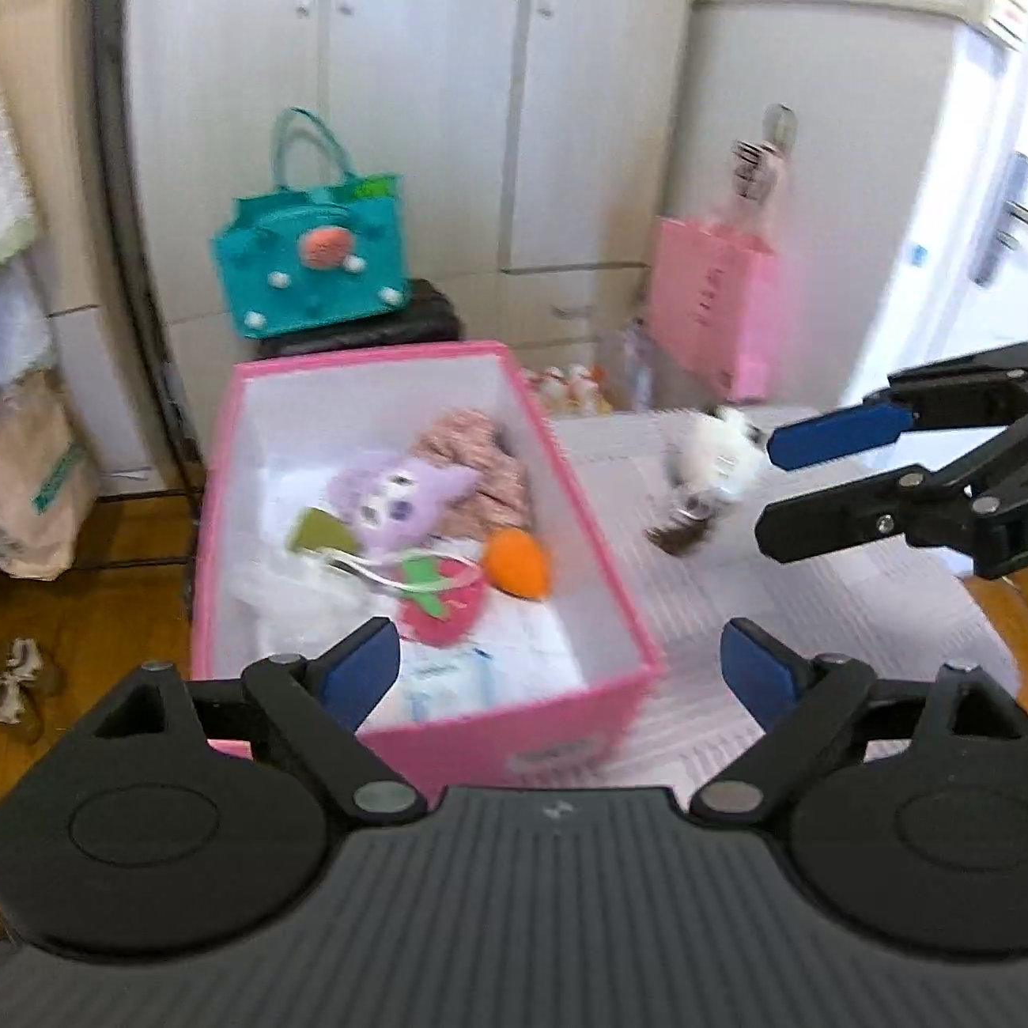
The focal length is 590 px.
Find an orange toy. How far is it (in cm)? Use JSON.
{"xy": [519, 562], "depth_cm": 39.1}
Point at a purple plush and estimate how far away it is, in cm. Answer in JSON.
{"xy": [397, 499], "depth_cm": 39.7}
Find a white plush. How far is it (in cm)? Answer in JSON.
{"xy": [713, 463], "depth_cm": 45.6}
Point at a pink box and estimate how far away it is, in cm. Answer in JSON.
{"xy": [595, 633], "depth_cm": 32.5}
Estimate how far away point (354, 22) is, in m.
0.717
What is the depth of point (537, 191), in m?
1.076
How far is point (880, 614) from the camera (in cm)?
42.9
